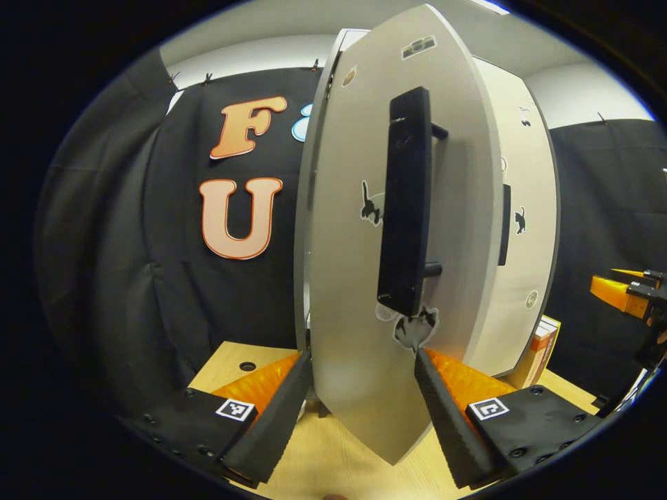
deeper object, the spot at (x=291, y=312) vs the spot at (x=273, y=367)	the spot at (x=291, y=312)
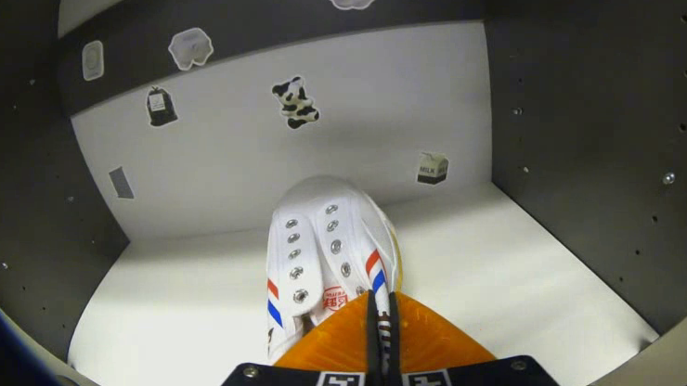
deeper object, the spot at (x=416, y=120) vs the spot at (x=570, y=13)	the spot at (x=416, y=120)
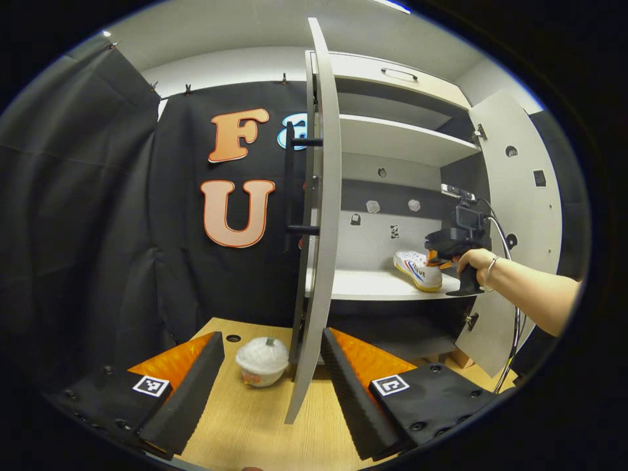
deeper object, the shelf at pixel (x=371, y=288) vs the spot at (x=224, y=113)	the spot at (x=224, y=113)
